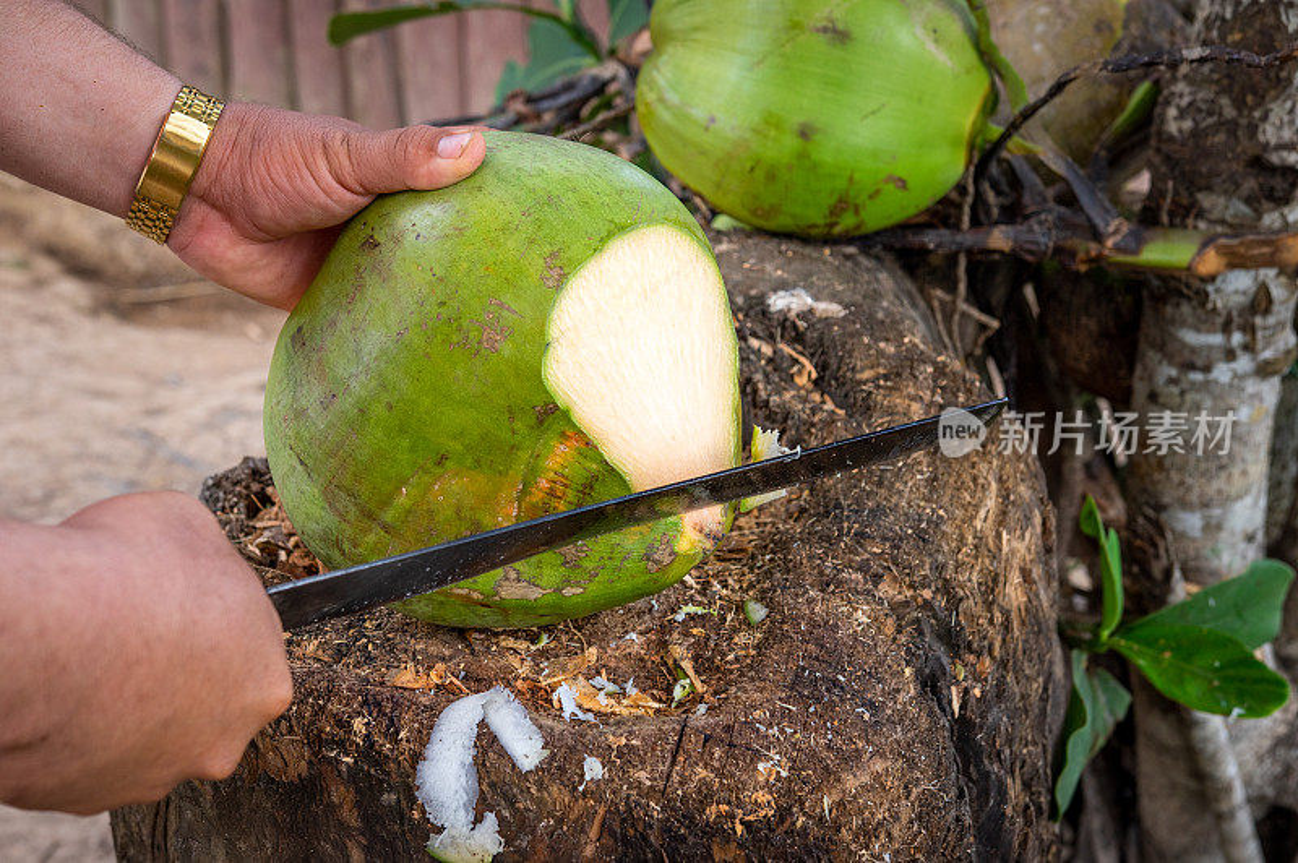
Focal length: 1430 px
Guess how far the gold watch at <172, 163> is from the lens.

0.66 m

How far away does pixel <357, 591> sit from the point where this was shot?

0.53 m

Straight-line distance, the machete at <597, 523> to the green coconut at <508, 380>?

0.07 m

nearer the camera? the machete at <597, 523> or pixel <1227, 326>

The machete at <597, 523>

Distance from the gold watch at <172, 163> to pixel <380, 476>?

0.20 m

